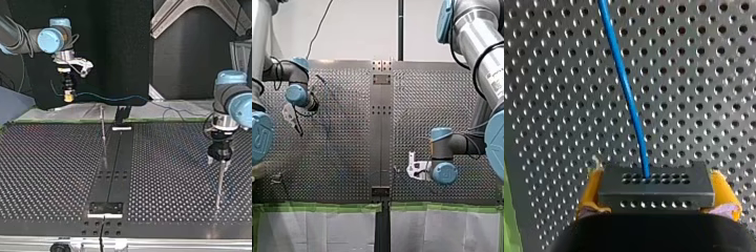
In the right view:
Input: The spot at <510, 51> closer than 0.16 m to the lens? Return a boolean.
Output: False
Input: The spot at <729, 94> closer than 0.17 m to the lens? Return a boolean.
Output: False
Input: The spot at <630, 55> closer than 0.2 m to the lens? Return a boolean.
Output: False
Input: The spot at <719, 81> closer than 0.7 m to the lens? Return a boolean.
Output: True
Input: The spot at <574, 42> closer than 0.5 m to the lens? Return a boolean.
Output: True
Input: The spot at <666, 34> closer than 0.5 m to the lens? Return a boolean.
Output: True
